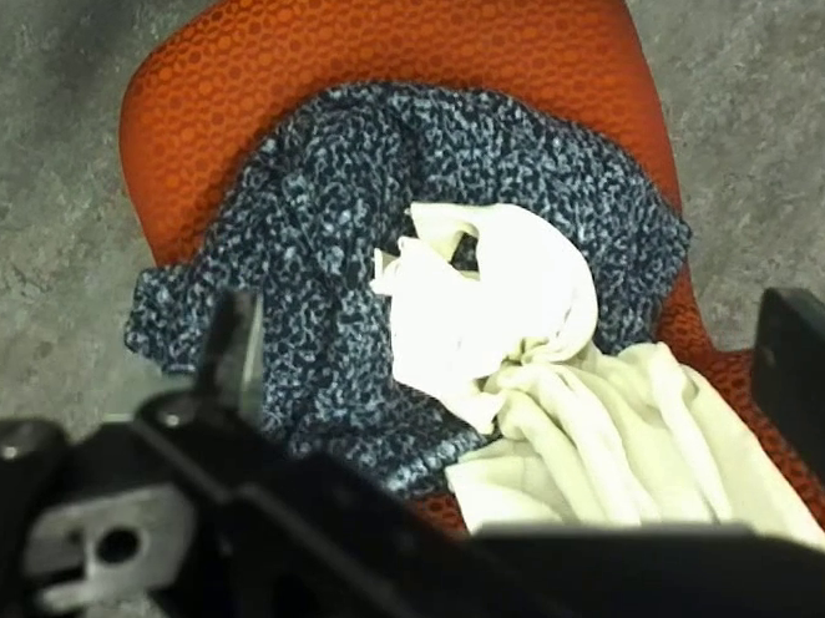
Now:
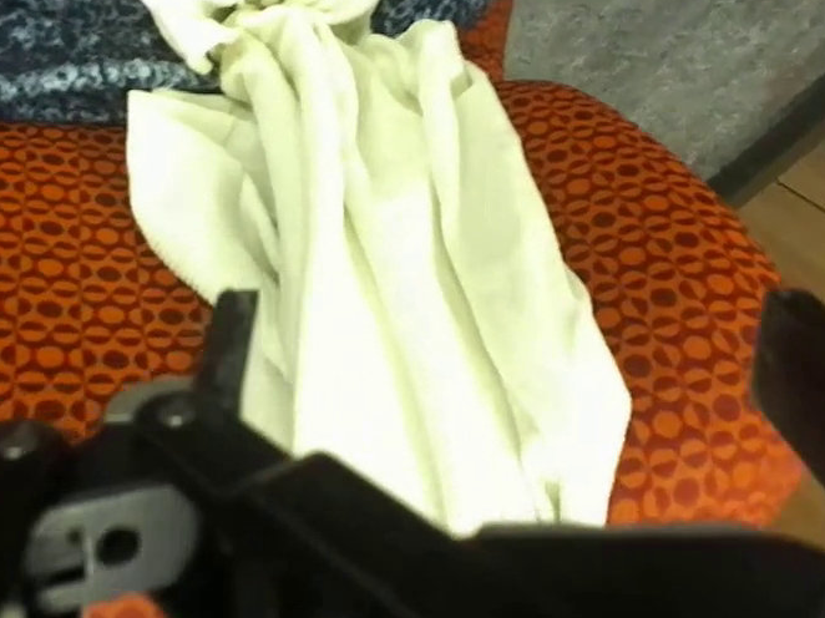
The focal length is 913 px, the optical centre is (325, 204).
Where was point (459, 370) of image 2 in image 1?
out of view
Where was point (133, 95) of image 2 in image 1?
[449, 470]
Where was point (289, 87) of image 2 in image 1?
[561, 432]
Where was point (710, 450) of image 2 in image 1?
out of view
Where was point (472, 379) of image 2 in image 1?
out of view
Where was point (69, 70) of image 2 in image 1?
[403, 471]
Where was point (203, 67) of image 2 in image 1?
[488, 429]
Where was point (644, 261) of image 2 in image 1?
out of view
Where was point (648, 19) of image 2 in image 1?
[794, 163]
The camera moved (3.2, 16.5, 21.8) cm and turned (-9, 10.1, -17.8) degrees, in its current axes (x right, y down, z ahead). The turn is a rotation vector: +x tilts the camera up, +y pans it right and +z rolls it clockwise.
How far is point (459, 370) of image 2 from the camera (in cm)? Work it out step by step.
Same point in image 1: out of view, so can't triangulate
Estimated depth ≈ 41.8 cm
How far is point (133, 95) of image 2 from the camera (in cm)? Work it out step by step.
Same point in image 1: (449, 470)
Lens distortion: small
Without the rotation = (449, 470) rotated by (9, -10.1, 17.8) degrees = (226, 321)
Shift in y = 321 - 95 = 226 px
Pixels from centre = 321 - 204 = 117 px
Depth = (focal length · move down - pixels from centre · move ahead) / shift = (913 · 16.5 - 117 · 21.8) / 226 = (15064.5 - 2550.6) / 226 = 12513.9 / 226 = 55.4 cm
